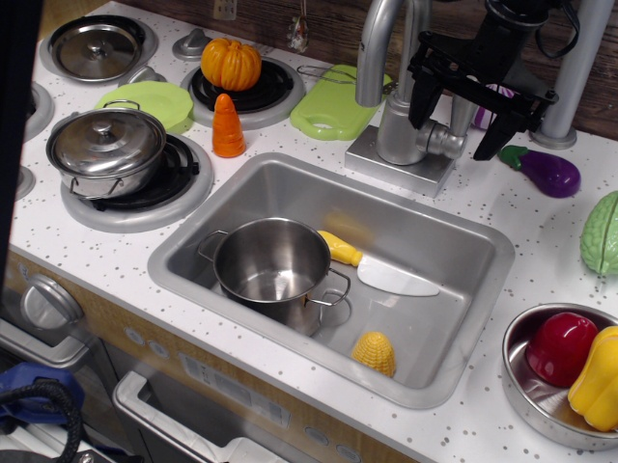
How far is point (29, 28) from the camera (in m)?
0.13
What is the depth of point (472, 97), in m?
0.41
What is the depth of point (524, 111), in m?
0.40
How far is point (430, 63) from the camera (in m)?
0.41
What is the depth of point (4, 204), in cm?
14.4
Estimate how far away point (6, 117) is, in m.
0.13
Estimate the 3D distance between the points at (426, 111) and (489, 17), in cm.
9.7
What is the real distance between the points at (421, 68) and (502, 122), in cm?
6.7
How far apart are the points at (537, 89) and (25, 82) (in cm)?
34.3
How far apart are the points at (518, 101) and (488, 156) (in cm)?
4.8
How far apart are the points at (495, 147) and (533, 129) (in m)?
0.03
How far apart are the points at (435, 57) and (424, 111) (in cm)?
4.0
